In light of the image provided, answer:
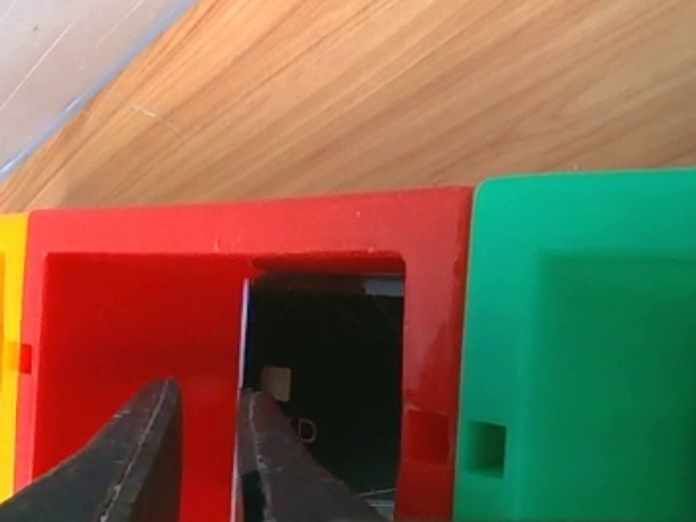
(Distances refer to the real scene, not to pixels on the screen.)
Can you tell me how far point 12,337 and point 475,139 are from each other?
0.122 m

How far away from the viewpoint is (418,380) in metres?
0.120

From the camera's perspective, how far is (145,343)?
20.4 centimetres

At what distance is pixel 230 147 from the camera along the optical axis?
268mm

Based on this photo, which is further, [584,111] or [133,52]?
[133,52]

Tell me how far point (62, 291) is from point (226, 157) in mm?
92

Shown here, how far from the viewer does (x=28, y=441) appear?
189mm

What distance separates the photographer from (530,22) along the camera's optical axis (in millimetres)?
204

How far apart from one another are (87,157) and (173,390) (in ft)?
0.661

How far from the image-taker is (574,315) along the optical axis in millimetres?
113

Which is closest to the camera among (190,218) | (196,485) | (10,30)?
(190,218)

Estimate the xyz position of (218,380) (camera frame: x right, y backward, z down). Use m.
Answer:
(-0.035, -0.220, 0.032)

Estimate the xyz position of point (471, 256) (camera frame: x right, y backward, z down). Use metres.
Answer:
(0.016, -0.115, -0.001)

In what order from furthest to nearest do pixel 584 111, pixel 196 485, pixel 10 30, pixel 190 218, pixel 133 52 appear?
pixel 133 52 → pixel 10 30 → pixel 196 485 → pixel 584 111 → pixel 190 218

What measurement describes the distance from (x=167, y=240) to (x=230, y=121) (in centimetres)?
11.6

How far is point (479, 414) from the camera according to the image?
11.2cm

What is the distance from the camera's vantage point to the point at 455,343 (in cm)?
11.7

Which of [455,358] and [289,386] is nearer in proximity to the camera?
[455,358]

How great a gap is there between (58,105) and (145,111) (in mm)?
50

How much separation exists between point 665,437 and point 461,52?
11.4 centimetres

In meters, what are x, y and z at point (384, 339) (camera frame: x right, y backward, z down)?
(0.008, -0.197, 0.018)

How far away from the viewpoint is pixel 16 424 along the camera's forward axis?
0.193 m

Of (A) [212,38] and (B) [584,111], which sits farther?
(A) [212,38]
